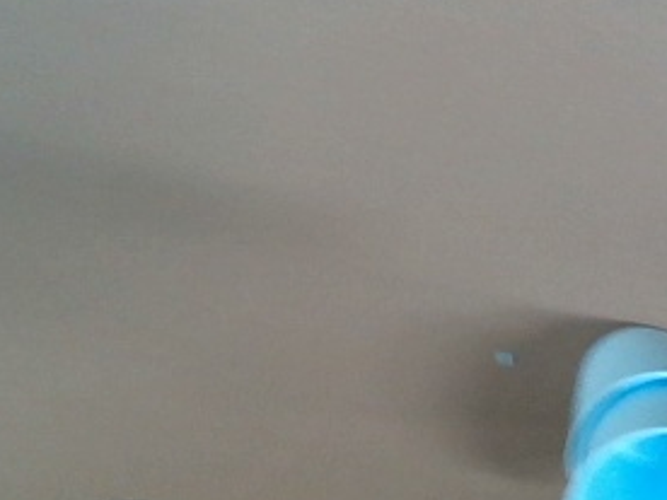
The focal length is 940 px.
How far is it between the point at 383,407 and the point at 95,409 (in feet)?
0.478

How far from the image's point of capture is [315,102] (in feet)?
1.432

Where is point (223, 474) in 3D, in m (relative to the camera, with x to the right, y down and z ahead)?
(-0.054, 0.114, 0.497)

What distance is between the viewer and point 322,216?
17.72 inches

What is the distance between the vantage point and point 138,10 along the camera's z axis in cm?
44.1

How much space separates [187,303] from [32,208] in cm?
8.6

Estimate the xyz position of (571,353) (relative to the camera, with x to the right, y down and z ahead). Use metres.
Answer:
(0.115, 0.051, 0.445)

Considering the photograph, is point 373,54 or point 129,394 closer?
point 373,54

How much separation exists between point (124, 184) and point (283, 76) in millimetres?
94

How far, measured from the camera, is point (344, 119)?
17.16 inches

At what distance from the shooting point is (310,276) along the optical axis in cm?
46.0

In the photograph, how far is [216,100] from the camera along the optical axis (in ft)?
1.460

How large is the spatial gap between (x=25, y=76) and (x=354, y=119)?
0.154 m

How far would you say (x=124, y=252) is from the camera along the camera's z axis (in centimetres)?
47.4

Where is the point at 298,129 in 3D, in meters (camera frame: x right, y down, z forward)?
(-0.015, -0.056, 0.441)

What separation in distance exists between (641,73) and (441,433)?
20.1 cm

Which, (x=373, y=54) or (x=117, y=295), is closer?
(x=373, y=54)

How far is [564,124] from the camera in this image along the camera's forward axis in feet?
1.367

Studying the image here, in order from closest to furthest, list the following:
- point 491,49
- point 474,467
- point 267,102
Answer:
point 491,49
point 267,102
point 474,467

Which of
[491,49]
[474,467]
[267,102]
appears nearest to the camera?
[491,49]

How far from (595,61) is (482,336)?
0.466ft

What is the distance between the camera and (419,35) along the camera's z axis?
41.9 cm

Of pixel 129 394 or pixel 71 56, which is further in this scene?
pixel 129 394
